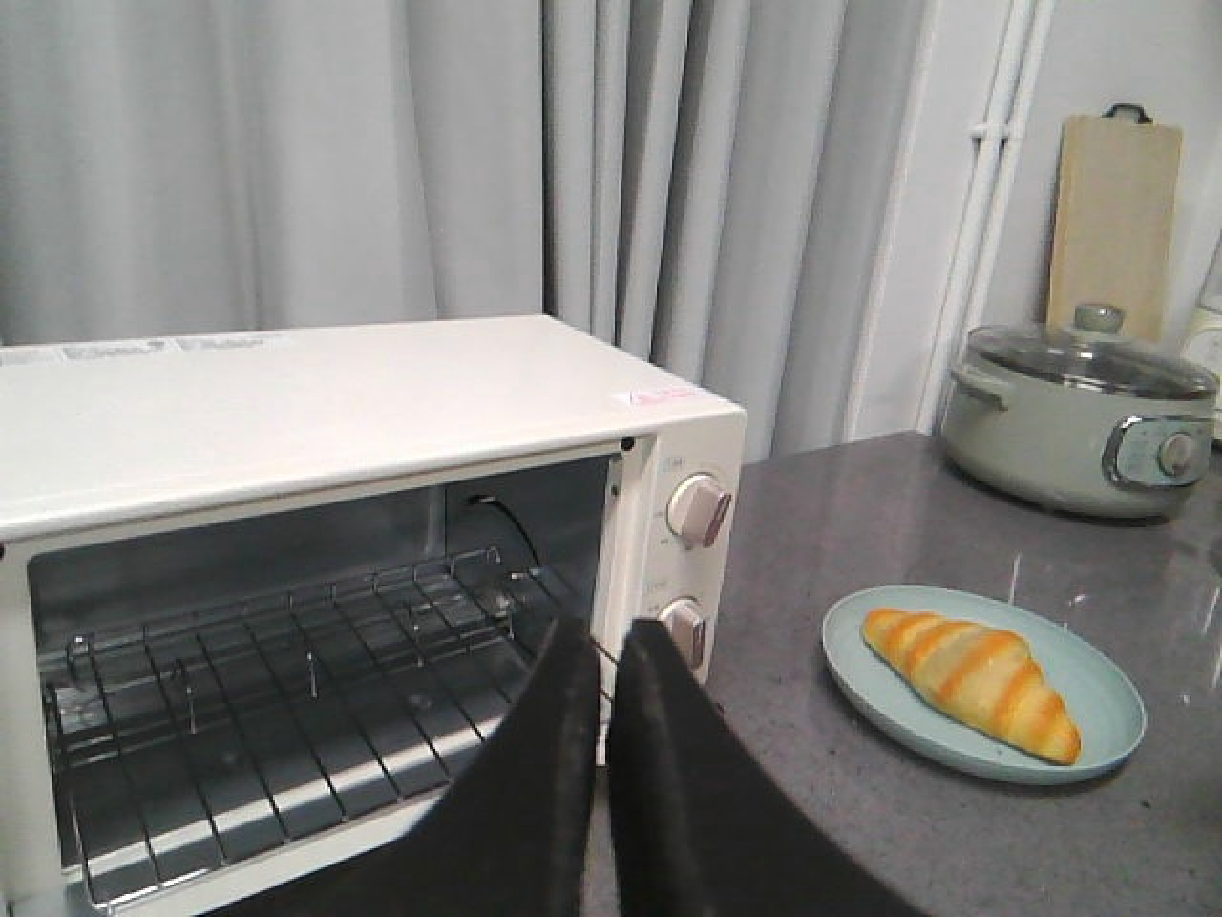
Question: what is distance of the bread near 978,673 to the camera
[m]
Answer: The camera is separated from the bread near 978,673 by 0.579m.

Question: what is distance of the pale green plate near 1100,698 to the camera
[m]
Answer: The camera is separated from the pale green plate near 1100,698 by 0.622m.

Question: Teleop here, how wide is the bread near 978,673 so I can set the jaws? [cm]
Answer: The bread near 978,673 has a width of 6.2cm.

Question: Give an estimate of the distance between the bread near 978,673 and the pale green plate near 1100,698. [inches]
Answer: The 3D distance between the bread near 978,673 and the pale green plate near 1100,698 comes to 4.3in.

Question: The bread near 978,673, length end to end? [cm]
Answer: End to end, the bread near 978,673 spans about 13.9cm.

